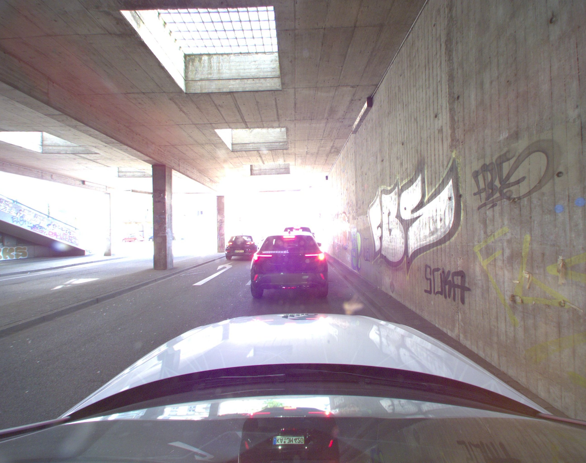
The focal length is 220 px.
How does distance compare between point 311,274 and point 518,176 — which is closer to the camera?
point 518,176

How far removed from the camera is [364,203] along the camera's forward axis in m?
6.54

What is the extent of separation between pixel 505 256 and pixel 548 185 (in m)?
0.72

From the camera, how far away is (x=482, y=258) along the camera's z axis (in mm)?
2418

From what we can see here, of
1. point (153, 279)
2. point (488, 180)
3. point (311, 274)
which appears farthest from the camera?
point (153, 279)

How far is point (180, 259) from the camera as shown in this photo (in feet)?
40.9

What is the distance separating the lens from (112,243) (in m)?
15.7

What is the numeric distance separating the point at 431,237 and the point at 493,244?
1.07m

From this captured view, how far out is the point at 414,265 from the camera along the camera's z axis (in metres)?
3.81

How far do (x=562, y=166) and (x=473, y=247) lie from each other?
43.3 inches

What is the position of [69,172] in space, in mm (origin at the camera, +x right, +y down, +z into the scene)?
(-12083, -3041, 11648)

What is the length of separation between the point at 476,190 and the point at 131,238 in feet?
180

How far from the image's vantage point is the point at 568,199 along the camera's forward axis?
1.66m

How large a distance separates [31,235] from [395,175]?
19693 millimetres

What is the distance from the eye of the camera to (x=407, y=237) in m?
4.07

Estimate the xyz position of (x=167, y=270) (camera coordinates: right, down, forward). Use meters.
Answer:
(-4.90, 1.50, 8.29)

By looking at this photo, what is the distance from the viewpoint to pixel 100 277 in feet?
24.9

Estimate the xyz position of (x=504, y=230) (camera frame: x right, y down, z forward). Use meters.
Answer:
(2.06, 0.00, 2.18)

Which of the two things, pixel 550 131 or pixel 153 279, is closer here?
pixel 550 131

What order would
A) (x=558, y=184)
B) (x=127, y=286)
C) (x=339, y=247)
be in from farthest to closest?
(x=339, y=247)
(x=127, y=286)
(x=558, y=184)

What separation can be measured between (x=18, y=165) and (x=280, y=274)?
14637 millimetres

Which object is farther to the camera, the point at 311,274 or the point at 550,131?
the point at 311,274

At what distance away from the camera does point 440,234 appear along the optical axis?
10.3ft
